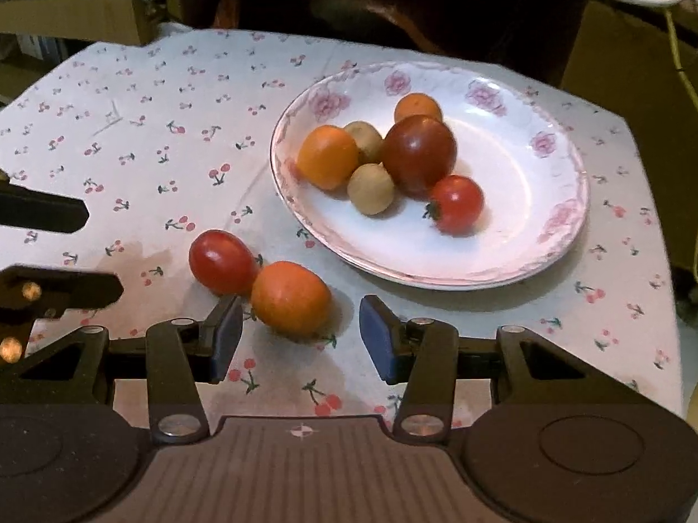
<question>gripper aperture needed for the orange fruit @ (290, 297)? In centimetres, please.</question>
<answer>About 3.4 cm.</answer>
<question>How far does the orange fruit @ (290, 297) lie from the point of view of this shot? In centimetres, please.</question>
<answer>About 16.4 cm.</answer>
<question>what is distance of the round red tomato @ (221, 262) to the camera
In centimetres, please.</question>
<answer>About 18.7 cm.</answer>
<question>Judging from the image, how far is the white floral plate @ (525, 164) from the orange fruit @ (290, 297)? In centimetres, please.</question>
<answer>About 17.2 cm.</answer>
